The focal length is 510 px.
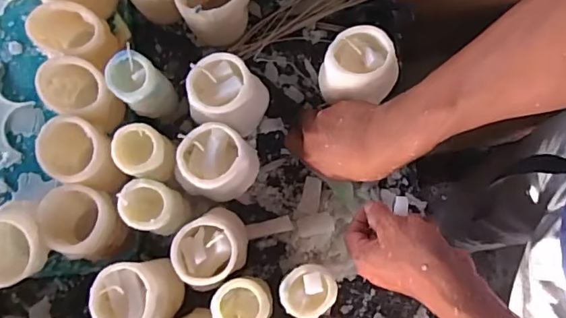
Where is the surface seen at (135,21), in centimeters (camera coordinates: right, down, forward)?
(-17.7, -16.6, 61.2)

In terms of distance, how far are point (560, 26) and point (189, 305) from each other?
0.433 m

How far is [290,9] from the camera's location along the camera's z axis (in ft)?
2.028

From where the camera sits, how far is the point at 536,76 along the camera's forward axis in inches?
15.00

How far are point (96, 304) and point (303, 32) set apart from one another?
0.378m

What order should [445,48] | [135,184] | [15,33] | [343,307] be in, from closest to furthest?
[135,184] < [343,307] < [15,33] < [445,48]

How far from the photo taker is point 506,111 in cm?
41.5

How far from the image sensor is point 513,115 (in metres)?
0.419

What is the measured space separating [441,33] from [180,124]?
520 mm

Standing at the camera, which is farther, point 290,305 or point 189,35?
point 189,35

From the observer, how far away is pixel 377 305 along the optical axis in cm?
56.2

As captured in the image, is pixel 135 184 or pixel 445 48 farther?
pixel 445 48

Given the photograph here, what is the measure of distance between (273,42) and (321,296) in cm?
30.8

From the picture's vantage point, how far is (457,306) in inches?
15.32

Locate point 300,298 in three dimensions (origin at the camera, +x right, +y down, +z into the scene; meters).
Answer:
(0.016, 0.127, 0.466)

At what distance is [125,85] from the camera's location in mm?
507

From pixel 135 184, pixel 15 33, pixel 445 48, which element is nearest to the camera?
pixel 135 184

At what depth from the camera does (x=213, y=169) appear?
49.0 cm

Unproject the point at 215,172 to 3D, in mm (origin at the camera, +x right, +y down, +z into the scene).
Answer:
(-65, 13, 491)

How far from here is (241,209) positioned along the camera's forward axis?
1.905ft

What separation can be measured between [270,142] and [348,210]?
0.121 metres

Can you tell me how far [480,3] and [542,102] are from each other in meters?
0.393

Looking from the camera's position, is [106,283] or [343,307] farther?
[343,307]
